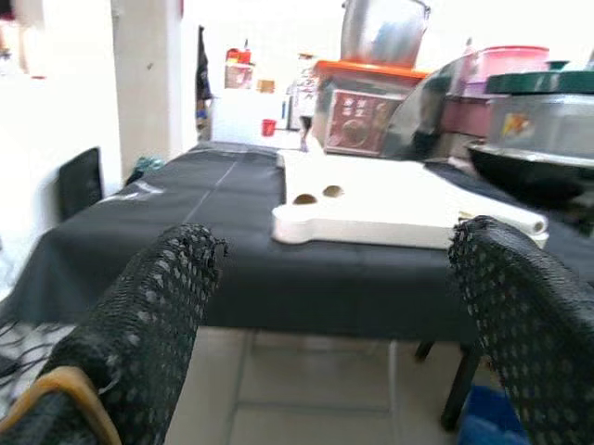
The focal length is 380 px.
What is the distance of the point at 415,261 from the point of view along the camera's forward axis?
496 mm

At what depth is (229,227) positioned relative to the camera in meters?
0.547

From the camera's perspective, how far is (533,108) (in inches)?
37.16

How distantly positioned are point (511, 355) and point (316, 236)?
466 millimetres

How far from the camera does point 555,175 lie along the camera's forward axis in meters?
0.897

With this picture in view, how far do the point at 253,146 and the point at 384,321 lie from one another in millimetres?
848

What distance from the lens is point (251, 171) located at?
0.887m

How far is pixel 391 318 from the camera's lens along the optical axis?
482 millimetres

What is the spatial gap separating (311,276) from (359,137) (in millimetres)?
903

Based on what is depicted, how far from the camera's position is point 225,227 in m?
0.545

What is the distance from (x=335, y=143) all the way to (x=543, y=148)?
61.4 cm

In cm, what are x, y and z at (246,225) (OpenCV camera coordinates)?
(-7.6, 1.1, 56.3)

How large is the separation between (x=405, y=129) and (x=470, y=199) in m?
0.726

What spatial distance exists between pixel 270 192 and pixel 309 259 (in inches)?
11.76

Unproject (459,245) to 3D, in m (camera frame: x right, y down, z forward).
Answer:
(0.041, 0.007, 0.094)

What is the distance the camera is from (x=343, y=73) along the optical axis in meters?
1.225

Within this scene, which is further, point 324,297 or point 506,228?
point 324,297

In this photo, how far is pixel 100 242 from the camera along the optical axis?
468mm

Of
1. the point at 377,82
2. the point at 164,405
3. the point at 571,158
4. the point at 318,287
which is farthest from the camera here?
the point at 377,82

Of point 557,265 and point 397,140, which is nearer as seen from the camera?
point 557,265

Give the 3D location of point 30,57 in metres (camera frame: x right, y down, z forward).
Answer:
(-0.969, -0.584, 1.359)

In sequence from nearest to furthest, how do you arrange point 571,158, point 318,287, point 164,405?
1. point 164,405
2. point 318,287
3. point 571,158

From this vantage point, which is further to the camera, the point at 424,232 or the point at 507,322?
the point at 424,232
